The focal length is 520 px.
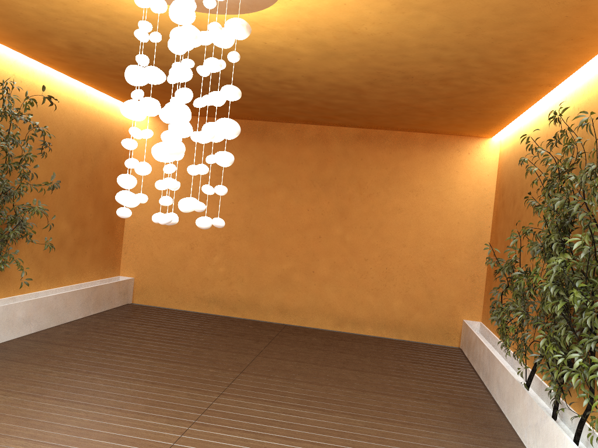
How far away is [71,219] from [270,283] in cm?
290

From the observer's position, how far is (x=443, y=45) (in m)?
3.87

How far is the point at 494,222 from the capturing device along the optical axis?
23.3ft

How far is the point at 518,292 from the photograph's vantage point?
12.0 ft

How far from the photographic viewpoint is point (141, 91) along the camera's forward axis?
9.76ft

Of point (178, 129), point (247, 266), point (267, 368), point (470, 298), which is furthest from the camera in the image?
point (247, 266)

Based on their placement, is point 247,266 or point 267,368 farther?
point 247,266

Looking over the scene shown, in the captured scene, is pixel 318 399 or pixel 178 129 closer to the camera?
pixel 178 129

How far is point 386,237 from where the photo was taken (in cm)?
752

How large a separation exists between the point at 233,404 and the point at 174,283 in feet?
13.2

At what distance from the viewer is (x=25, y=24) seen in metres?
4.40

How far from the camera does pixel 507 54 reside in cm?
393

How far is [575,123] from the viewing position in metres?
4.40

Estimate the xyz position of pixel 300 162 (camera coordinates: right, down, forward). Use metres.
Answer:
(0.02, -0.92, 7.73)

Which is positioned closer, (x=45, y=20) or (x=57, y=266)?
(x=45, y=20)

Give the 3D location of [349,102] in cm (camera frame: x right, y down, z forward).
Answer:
(59, -142, 605)

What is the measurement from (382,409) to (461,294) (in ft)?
10.9

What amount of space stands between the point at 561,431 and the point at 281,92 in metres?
4.25

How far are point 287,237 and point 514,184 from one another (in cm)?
323

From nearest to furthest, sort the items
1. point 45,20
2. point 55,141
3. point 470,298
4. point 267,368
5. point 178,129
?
point 178,129, point 45,20, point 267,368, point 55,141, point 470,298

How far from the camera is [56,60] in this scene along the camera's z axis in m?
5.48

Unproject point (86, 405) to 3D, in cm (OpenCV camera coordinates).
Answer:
(-163, 139, 396)

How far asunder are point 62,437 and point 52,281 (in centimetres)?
351
